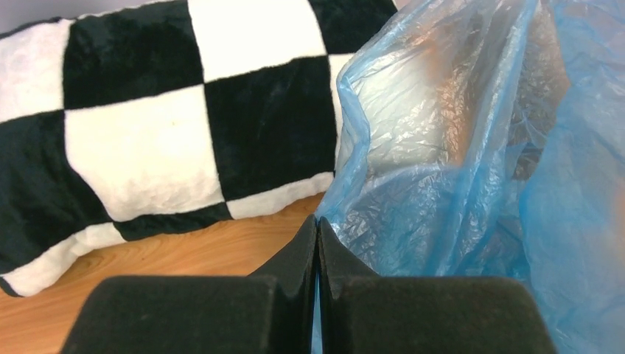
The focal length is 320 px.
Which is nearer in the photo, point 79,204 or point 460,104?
point 460,104

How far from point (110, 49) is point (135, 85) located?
6.0 centimetres

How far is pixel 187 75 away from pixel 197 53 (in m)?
0.029

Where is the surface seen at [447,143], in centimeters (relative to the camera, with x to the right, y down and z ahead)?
(8.8, -2.5, 21.7)

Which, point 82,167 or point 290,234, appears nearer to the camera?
point 82,167

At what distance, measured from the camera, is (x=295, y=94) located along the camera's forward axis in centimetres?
37.2

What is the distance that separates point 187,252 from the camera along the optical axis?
48.3cm

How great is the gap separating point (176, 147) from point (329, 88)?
0.619 feet

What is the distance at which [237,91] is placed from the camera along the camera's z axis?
0.359 m

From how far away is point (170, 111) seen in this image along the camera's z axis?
1.137 ft

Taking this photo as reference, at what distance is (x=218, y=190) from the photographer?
39.0 cm

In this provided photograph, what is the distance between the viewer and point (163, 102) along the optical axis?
0.347 metres

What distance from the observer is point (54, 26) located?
15.62 inches

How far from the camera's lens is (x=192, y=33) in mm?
369

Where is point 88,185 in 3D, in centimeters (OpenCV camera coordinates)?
(-25.3, 0.6, 34.6)

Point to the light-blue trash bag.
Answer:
(442, 162)

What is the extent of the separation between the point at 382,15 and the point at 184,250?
44.8 cm

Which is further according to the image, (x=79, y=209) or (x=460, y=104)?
(x=79, y=209)
